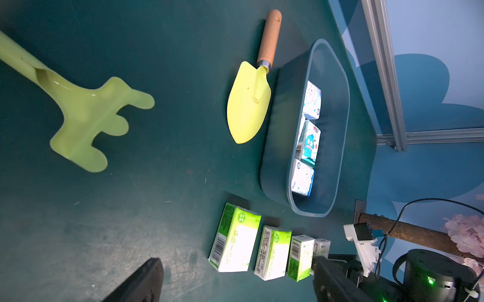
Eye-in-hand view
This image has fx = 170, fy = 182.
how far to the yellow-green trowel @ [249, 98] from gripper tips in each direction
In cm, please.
right by 1.5; up by 5.5; forward by 18.4
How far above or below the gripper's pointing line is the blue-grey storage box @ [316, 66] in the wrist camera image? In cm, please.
up by 9.3
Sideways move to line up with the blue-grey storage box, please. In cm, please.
right by 13.6
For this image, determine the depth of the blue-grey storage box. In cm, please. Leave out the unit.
29.5
